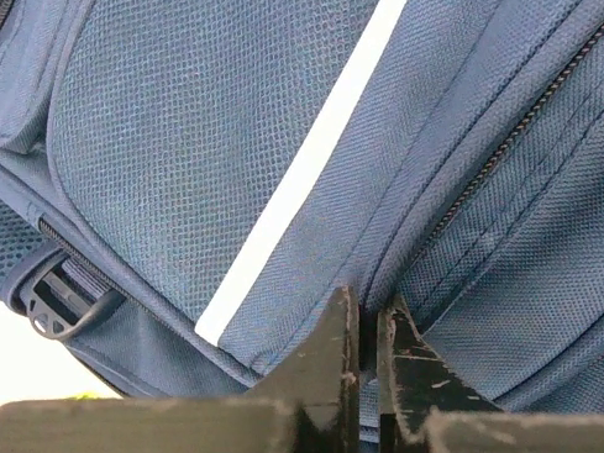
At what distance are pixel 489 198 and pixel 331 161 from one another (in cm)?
4.3

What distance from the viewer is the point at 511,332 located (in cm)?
12.8

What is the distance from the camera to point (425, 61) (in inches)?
4.88

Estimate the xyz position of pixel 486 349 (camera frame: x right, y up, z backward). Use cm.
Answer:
(4.8, -3.2, -13.3)

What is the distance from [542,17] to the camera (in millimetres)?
106

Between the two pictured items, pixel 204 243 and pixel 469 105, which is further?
pixel 204 243

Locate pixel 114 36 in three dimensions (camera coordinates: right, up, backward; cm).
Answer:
(-5.9, 6.0, -17.8)

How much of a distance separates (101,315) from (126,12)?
11.5 centimetres

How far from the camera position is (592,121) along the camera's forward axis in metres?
0.108

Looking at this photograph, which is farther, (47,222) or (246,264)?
(47,222)

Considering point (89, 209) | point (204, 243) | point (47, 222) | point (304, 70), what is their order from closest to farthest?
1. point (304, 70)
2. point (204, 243)
3. point (89, 209)
4. point (47, 222)

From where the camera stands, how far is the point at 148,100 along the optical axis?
0.174 m

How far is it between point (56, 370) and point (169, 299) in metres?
0.178

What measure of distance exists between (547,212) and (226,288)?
94mm

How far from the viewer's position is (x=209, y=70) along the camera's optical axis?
0.530ft

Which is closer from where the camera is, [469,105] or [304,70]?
[469,105]

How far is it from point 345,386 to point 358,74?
8.1 centimetres

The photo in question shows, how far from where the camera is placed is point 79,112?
191 mm

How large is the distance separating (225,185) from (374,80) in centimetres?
5.5

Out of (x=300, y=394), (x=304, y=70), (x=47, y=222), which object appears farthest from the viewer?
(x=47, y=222)

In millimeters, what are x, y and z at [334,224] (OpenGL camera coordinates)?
(9, 1, -143)

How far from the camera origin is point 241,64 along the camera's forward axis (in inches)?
6.11

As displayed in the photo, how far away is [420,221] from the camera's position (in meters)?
0.124
